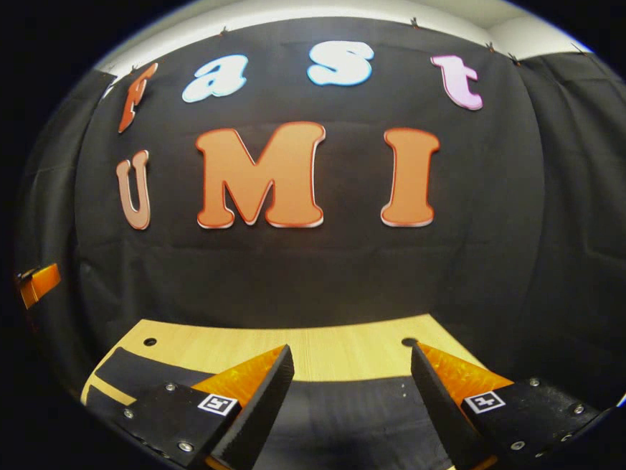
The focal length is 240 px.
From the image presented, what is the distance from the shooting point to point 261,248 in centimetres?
64.3

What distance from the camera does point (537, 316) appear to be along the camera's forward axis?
0.504 metres

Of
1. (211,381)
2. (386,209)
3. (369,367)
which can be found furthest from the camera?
(386,209)

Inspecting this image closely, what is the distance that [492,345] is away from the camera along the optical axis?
665 mm

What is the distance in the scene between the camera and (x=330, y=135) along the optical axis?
21.96 inches

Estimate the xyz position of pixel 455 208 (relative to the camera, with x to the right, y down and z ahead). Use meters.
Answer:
(0.432, -0.099, 0.601)

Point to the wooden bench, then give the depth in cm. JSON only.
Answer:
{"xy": [332, 351], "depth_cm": 57.7}

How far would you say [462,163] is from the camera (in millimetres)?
564

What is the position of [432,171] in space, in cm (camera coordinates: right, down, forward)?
(33.5, -21.3, 57.5)

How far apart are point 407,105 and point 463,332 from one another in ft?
3.247

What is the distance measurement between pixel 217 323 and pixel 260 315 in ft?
0.555

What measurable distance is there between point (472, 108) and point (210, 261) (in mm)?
1016

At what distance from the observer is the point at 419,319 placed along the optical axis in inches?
28.37

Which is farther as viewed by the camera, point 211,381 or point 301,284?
point 301,284

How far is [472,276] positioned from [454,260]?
127mm

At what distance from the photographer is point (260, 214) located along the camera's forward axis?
24.28 inches

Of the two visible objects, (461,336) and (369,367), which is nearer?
(369,367)

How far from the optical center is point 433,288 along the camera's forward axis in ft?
2.195
